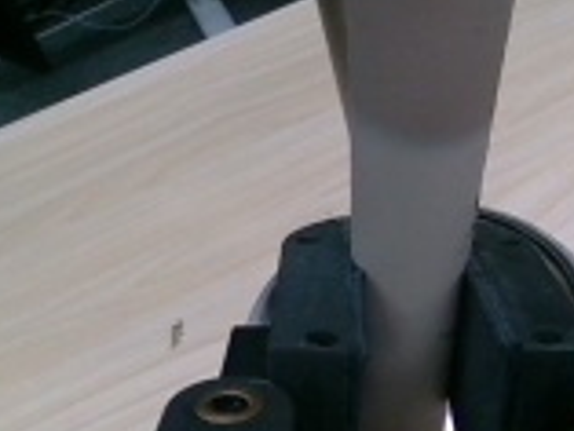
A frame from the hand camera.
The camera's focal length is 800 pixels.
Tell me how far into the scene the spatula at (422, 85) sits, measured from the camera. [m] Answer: about 0.077m
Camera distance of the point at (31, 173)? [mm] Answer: about 465mm
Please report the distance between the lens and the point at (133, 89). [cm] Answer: about 50.2cm
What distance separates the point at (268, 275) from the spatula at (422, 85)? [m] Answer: about 0.292m
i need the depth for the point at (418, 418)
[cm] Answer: about 10.0cm
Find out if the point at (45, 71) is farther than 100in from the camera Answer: no
